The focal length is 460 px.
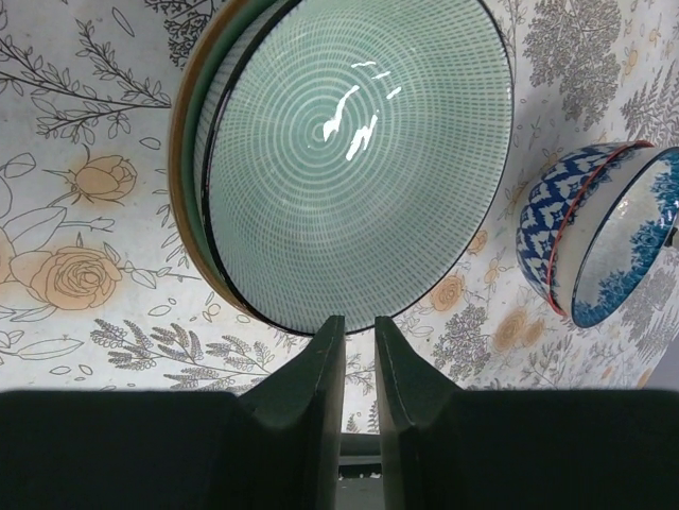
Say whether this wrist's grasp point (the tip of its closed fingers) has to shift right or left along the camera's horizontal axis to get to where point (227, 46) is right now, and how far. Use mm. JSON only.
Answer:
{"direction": "left", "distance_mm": 32}

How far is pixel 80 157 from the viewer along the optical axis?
15.9 cm

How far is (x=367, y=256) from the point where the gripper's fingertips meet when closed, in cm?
3.0

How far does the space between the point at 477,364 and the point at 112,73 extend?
12.65 inches

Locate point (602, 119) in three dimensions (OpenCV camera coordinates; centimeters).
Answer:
(19.2, -9.9, 32.1)

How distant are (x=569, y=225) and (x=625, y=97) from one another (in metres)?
0.160

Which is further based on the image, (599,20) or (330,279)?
(599,20)

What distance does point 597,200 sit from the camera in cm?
23.0

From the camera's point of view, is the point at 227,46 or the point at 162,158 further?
the point at 162,158

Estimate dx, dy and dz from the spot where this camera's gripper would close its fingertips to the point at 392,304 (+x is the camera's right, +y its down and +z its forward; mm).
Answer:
(12, -2, 18)

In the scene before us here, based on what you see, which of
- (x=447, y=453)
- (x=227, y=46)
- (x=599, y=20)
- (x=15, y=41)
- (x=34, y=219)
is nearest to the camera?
(x=447, y=453)

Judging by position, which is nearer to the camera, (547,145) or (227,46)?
(227,46)

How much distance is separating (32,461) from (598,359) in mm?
606

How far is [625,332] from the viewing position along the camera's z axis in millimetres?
537

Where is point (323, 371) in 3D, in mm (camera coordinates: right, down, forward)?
(-3, 24, 93)

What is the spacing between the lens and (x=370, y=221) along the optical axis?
0.177 meters

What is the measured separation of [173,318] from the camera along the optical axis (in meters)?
0.203

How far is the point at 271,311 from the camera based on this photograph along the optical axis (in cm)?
13.8

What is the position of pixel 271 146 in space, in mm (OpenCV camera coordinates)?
(-23, -37, 157)

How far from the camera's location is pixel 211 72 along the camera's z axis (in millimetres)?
102

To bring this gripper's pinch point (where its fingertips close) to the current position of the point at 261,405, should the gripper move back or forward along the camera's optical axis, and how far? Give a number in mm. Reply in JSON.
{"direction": "back", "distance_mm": 77}

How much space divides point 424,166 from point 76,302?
0.465ft

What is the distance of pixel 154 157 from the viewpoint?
172 millimetres

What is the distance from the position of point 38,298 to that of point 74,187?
4.3cm

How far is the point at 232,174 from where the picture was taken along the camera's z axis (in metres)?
0.146

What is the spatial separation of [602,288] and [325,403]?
11.56 inches

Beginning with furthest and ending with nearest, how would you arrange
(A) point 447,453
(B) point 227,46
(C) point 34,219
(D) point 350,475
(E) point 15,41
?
(D) point 350,475, (C) point 34,219, (E) point 15,41, (B) point 227,46, (A) point 447,453
